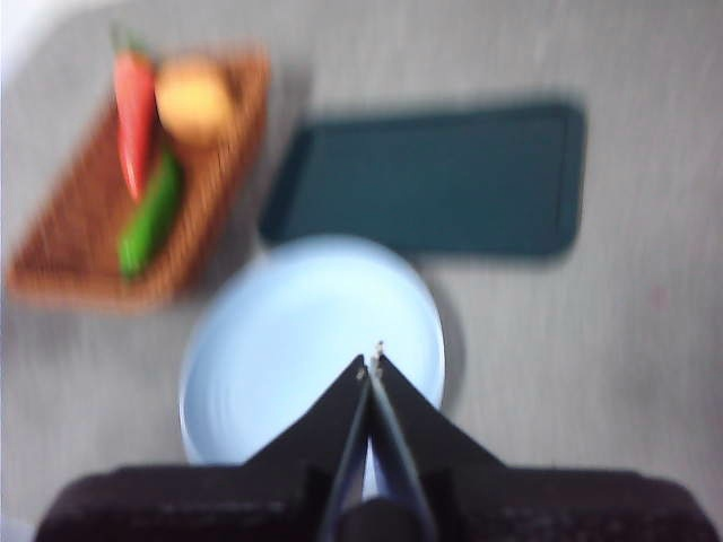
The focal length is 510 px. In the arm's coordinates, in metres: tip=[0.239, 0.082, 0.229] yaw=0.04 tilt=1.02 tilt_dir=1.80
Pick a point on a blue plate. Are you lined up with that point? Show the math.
Blue plate: pixel (311, 339)
Going straight down, the gripper lands at: (474, 515)
Offset right in the image ~ -0.111 m
Offset up in the image ~ 0.130 m
Image right, in the arm's axes = (cos(yaw), sin(yaw)) = (cos(0.04), sin(0.04)) = (0.999, 0.040)
Image up, in the arm's axes = (-sin(yaw), cos(yaw)) = (-0.040, 0.999)
Move = offset right * image right + offset up * image up = -0.111 * (0.999, 0.040) + 0.130 * (-0.040, 0.999) = (-0.116, 0.125) m
Goal = tip + move = (0.239, 0.082) + (-0.116, 0.125) = (0.123, 0.207) m
Distance to move = sqrt((-0.116)**2 + 0.125**2) = 0.171 m
Lined up (within 0.02 m)? 0.171 >= 0.02, so no
